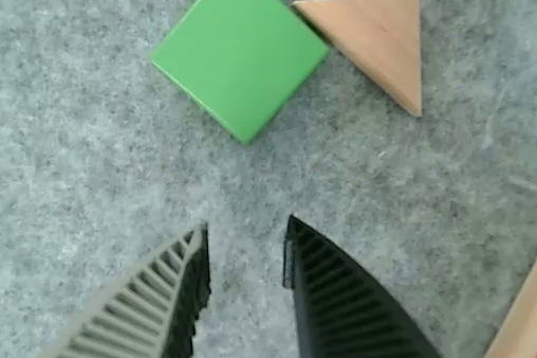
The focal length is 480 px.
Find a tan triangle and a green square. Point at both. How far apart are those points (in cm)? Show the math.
Tan triangle: pixel (373, 28), depth ≈ 13.0 cm
Green square: pixel (239, 53), depth ≈ 12.7 cm
Offset across the image ≈ 3.7 cm
Depth offset = 13.0 - 12.7 = 0.3 cm
Straight-line distance = √(offset across the image² + depth offset²) = √(3.7² + 0.3²) = 3.7 cm
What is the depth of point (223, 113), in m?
0.13
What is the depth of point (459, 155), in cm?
14.7
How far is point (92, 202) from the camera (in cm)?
14.2
